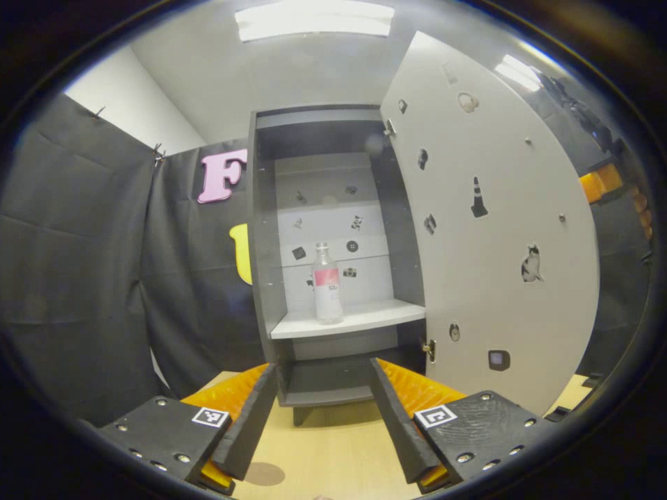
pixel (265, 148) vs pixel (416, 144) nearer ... pixel (416, 144)
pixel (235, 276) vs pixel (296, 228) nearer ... pixel (296, 228)
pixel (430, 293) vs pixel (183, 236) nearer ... pixel (430, 293)
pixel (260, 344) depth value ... 0.859 metres
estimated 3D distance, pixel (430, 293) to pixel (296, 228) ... 0.524 metres
